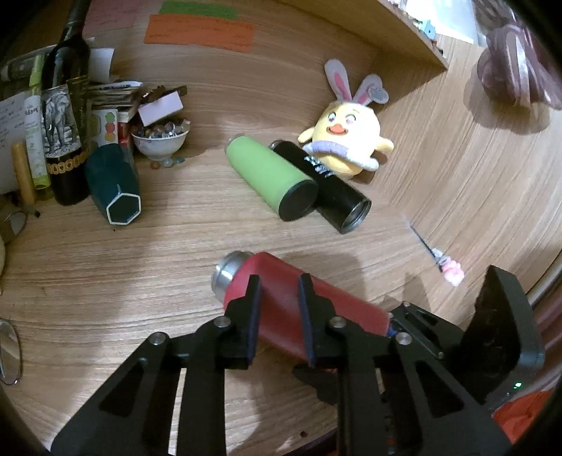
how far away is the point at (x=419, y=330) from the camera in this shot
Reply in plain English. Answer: It's about 14.9 centimeters away.
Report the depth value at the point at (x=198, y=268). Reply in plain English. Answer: Roughly 19.9 centimeters from the viewpoint.
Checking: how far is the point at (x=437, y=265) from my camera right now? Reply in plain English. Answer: It's 32.7 centimeters away.
